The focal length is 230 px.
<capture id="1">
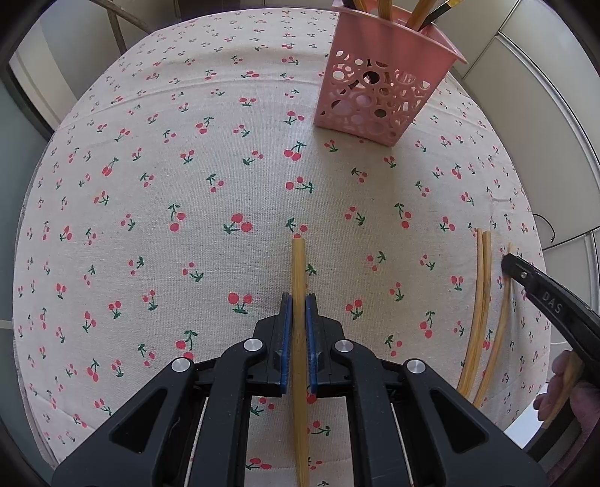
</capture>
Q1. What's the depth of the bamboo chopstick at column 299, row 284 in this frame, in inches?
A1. 5.0 inches

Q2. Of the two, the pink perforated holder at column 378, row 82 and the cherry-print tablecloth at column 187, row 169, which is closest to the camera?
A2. the pink perforated holder

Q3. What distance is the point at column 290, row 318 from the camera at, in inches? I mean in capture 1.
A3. 3.8 inches

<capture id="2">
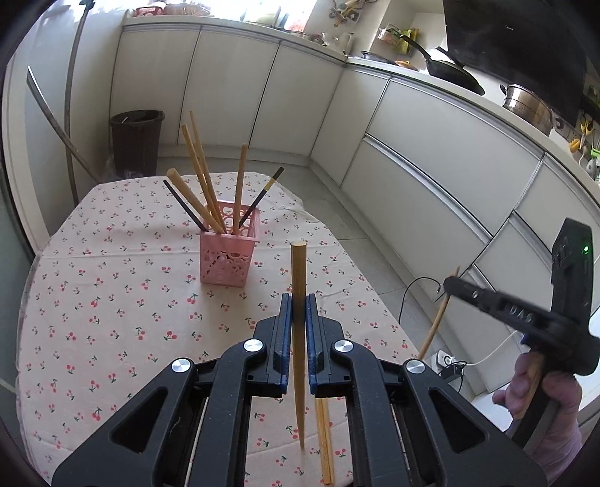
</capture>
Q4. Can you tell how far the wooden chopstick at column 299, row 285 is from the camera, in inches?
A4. 4.6 inches

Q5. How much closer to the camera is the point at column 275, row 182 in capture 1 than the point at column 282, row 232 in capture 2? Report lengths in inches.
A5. 12.4 inches

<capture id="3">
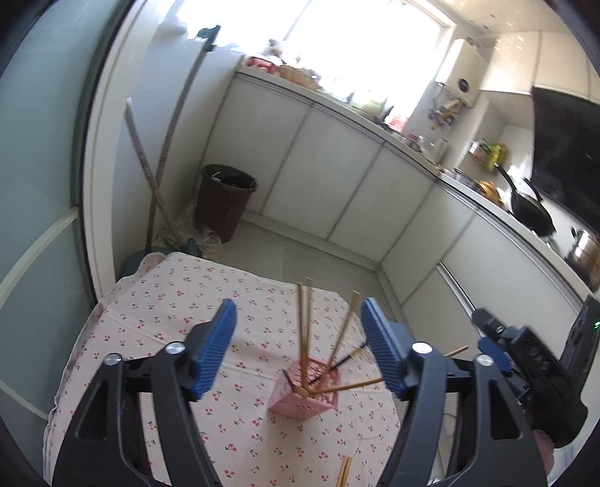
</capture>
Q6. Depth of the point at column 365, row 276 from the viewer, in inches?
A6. 54.5 inches

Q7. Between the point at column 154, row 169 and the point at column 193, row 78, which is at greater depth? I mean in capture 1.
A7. the point at column 193, row 78

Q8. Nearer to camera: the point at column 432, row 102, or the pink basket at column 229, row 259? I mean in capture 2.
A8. the pink basket at column 229, row 259

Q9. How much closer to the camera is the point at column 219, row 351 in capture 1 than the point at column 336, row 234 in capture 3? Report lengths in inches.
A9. 47.6 inches

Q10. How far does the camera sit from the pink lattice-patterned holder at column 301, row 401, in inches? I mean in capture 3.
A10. 10.5 inches

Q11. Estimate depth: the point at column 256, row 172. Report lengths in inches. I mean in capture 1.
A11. 5.7 inches

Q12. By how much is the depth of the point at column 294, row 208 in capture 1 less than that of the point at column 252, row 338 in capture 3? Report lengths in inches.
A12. 10.5 inches

